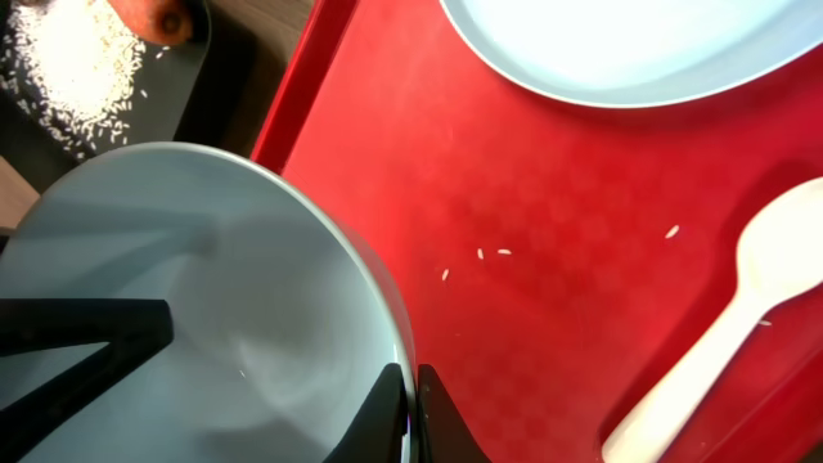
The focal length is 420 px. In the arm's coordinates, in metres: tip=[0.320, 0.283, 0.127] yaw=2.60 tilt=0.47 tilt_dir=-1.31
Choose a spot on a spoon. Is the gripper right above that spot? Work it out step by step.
Spoon: at (781, 238)
Spot straight below the gripper: (495, 271)
Error right in the image: about 0.116 m
Error up in the image: about 0.025 m
Image right, in the arm's axes = (cos(yaw), sin(yaw)) = (cos(2.60), sin(2.60)) = (-0.857, 0.516)
Image up, in the arm's axes = (-sin(yaw), cos(yaw)) = (-0.516, -0.857)
Move = error right * image right + error up * image up = 0.116 * (-0.857, 0.516) + 0.025 * (-0.516, -0.857) = (-0.112, 0.038) m
New position = tip + move = (0.320, 0.283) + (-0.112, 0.038) = (0.208, 0.321) m
Distance to move = sqrt((-0.112)^2 + 0.038^2) = 0.118 m
Lined up (within 0.02 m)? 0.118 >= 0.02, so no
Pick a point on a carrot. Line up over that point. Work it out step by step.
Carrot: at (161, 23)
Spot straight below the gripper: (495, 271)
Error right in the image: about -0.201 m
Error up in the image: about 0.143 m
Image right, in the arm's axes = (cos(yaw), sin(yaw)) = (cos(2.60), sin(2.60)) = (-0.857, 0.516)
Image up, in the arm's axes = (-sin(yaw), cos(yaw)) = (-0.516, -0.857)
Move = error right * image right + error up * image up = -0.201 * (-0.857, 0.516) + 0.143 * (-0.516, -0.857) = (0.098, -0.226) m
New position = tip + move = (0.320, 0.283) + (0.098, -0.226) = (0.418, 0.057) m
Distance to move = sqrt(0.098^2 + (-0.226)^2) = 0.246 m
Lined up before moving (within 0.02 m)? 0.246 >= 0.02, so no
